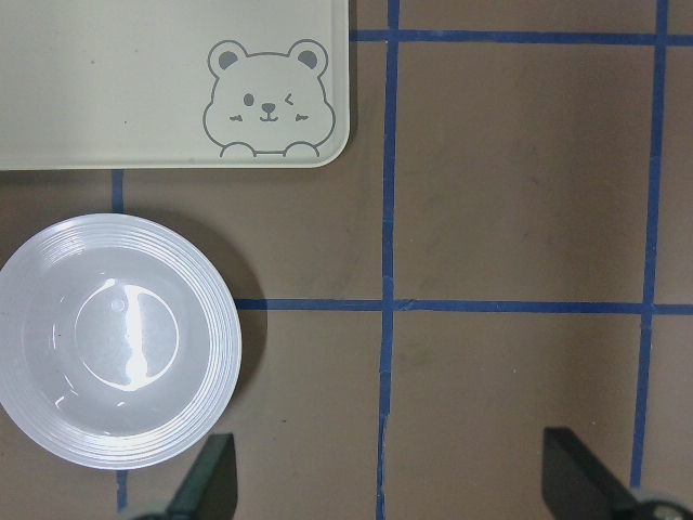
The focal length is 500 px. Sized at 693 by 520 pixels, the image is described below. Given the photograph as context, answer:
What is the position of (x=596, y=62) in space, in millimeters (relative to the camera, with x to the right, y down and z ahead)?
(218, -174, 442)

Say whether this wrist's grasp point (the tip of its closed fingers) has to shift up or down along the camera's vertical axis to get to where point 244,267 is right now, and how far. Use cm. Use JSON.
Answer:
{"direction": "up", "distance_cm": 5.1}

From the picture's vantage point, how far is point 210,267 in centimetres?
42.7

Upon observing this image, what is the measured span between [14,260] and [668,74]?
0.590 m

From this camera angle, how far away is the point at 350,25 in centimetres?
44.0

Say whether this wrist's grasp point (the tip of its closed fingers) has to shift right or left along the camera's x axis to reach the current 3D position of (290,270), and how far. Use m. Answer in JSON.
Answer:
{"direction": "left", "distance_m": 0.065}

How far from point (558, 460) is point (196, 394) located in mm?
374

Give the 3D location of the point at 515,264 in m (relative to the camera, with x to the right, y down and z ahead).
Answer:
(0.152, 0.004, 0.458)

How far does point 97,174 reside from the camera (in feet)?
1.485

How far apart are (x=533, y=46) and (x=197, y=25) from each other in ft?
0.965

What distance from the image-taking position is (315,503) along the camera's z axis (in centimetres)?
47.9

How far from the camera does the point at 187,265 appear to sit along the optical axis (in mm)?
430

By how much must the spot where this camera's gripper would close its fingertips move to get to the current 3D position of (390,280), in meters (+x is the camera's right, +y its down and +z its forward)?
(0.026, -0.039, 0.299)

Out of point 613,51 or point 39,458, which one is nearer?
point 613,51

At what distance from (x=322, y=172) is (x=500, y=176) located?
16.0 cm

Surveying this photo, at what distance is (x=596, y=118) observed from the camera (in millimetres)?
446

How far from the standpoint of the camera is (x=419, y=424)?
0.471 meters

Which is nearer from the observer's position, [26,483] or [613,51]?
[613,51]

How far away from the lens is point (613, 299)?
1.510 feet

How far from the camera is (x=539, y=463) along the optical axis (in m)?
0.474

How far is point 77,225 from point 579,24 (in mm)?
466

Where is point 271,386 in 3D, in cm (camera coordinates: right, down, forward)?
(-7.2, 11.7, 46.9)

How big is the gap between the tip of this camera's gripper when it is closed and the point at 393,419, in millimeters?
325

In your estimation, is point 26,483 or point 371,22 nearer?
point 371,22

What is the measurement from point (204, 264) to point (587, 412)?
14.73 inches
